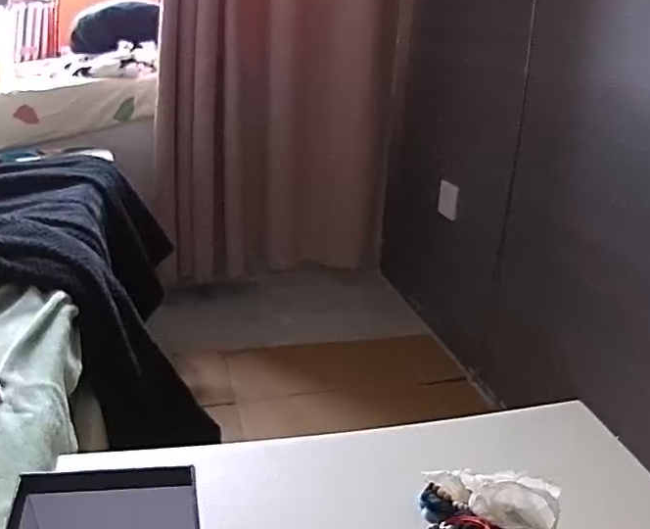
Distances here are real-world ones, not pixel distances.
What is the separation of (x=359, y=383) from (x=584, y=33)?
0.89 m

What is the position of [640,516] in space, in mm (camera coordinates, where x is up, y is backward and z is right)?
(-167, -354, 224)

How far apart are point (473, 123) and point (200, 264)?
84.7 centimetres

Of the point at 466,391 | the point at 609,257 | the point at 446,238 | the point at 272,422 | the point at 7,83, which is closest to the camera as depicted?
the point at 609,257

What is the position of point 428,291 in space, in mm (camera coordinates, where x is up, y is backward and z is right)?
(-70, -1620, 279)

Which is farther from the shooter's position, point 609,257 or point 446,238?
point 446,238

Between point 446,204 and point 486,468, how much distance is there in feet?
3.75

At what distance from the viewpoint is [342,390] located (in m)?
1.31

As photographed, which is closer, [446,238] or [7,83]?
[446,238]

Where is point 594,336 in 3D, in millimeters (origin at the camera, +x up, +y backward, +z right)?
(-108, -962, 464)

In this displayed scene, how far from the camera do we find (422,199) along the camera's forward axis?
5.389 ft

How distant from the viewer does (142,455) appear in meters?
0.40

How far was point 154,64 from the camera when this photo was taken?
1.64m

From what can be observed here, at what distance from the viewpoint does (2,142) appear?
1541 mm

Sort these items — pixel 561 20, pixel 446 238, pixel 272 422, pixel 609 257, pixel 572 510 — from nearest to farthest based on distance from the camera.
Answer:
pixel 572 510 → pixel 609 257 → pixel 561 20 → pixel 272 422 → pixel 446 238

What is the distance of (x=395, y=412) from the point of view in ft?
4.06

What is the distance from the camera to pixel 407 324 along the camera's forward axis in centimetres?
164.1

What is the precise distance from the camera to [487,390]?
51.66 inches

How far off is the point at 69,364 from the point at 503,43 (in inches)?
42.09

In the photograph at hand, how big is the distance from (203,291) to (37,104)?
0.76 metres

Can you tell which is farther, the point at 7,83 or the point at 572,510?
the point at 7,83

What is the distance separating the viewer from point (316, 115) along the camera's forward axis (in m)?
1.68

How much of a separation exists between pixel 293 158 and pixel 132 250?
2.158 ft
